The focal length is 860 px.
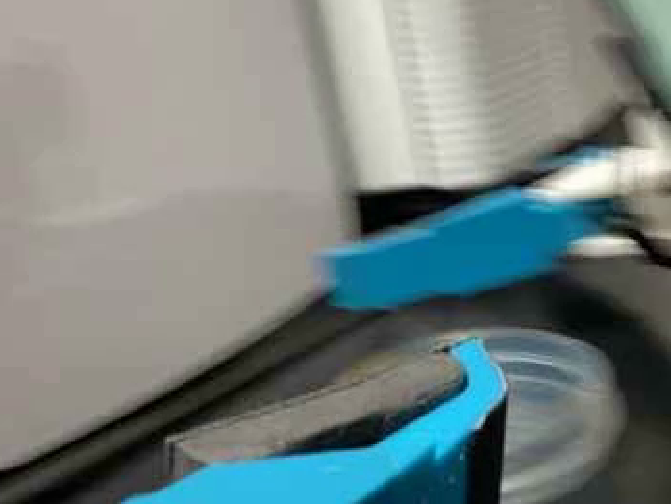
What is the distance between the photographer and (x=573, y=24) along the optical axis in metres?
0.57

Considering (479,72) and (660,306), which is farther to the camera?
(479,72)

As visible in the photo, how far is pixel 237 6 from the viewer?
41.4cm

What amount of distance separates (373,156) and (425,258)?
16.8 centimetres

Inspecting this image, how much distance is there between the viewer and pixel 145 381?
0.36 m

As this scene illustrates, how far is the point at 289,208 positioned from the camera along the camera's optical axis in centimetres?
44.6

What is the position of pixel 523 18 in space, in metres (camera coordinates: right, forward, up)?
(0.111, 0.506, 0.137)

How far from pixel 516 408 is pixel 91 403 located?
0.17m

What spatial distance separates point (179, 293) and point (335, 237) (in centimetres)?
12.2

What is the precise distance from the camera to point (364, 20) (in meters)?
0.47

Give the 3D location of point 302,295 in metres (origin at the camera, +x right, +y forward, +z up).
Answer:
(-0.017, 0.449, -0.022)

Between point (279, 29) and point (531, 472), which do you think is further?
point (279, 29)

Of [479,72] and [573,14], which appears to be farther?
[573,14]

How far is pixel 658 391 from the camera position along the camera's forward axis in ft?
0.95

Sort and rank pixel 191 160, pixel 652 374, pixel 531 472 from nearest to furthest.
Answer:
1. pixel 531 472
2. pixel 652 374
3. pixel 191 160

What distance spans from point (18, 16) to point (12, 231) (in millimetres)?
79

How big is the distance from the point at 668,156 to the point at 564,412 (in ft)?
0.32

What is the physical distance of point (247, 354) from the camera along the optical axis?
1.307 ft

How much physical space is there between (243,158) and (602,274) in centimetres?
18.1

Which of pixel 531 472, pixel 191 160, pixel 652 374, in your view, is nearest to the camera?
pixel 531 472

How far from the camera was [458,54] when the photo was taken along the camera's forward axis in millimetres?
456

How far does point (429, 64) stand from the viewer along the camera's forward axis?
18.24 inches

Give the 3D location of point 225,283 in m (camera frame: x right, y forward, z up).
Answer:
(-0.051, 0.404, -0.015)
